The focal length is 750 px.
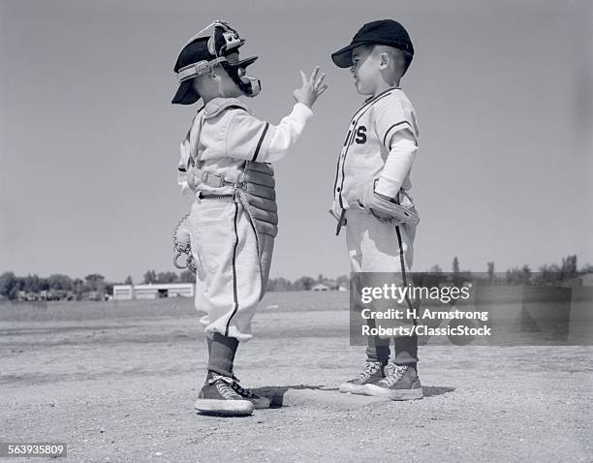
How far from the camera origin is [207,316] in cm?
348

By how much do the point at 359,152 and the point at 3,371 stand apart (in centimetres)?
359

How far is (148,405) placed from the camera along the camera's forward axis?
3.65 meters

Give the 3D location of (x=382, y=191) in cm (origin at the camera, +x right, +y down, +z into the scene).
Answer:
(39, -18, 346)

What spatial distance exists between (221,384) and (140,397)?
80 cm

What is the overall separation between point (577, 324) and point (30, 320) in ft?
35.3

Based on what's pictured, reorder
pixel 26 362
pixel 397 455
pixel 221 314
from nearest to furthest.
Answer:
pixel 397 455
pixel 221 314
pixel 26 362

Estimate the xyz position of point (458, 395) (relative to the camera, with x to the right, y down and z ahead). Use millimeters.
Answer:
(799, 808, 3711)

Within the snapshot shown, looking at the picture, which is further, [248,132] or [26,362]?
[26,362]

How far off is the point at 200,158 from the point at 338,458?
174 cm

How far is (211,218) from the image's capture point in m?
3.47

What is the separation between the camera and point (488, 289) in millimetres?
5754

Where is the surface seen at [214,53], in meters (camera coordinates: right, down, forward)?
(-0.39, -0.84, 3.56)

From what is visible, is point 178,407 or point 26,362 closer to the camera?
point 178,407

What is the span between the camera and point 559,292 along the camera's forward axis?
22.6 ft

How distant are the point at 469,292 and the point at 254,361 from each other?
231cm

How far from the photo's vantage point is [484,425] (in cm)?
289

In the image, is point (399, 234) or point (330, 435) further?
point (399, 234)

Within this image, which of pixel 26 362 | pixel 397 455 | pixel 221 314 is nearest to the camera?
pixel 397 455

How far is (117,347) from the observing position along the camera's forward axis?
25.7ft

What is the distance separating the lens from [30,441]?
290cm

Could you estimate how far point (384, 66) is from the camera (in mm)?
3787

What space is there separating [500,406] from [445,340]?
410 cm
